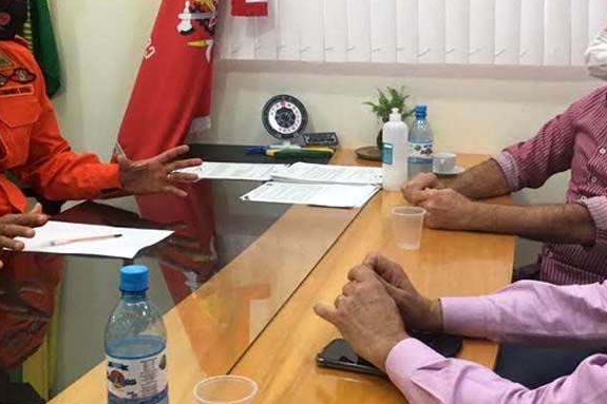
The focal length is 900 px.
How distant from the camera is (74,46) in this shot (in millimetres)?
3132

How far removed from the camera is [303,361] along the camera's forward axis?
1.30 metres

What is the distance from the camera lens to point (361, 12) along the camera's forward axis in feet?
9.30

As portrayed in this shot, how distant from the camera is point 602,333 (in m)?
1.42

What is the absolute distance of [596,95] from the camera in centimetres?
229

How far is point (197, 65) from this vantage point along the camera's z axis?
2856 mm

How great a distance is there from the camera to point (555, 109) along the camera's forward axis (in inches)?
109

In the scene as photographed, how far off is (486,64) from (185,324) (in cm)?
166

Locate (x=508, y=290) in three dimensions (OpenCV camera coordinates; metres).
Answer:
(0.33, 0.14, 1.44)

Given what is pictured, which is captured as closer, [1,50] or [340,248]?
[340,248]

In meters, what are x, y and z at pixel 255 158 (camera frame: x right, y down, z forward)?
(-0.15, -0.13, 2.79)

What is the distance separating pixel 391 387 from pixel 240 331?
0.99 ft

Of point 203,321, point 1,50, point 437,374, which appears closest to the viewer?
point 437,374

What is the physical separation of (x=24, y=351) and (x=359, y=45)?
179 centimetres

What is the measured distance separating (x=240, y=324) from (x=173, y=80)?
1.54 m

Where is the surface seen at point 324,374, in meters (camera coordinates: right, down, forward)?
(0.03, 0.24, 1.25)

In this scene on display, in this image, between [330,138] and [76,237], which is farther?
[330,138]

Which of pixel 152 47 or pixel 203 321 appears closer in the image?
pixel 203 321

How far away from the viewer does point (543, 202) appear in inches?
111

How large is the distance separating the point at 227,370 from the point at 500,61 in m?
1.78

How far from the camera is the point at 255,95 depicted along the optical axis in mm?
3039

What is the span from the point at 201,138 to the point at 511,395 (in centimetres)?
216

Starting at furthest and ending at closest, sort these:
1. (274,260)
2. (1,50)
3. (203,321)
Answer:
(1,50)
(274,260)
(203,321)
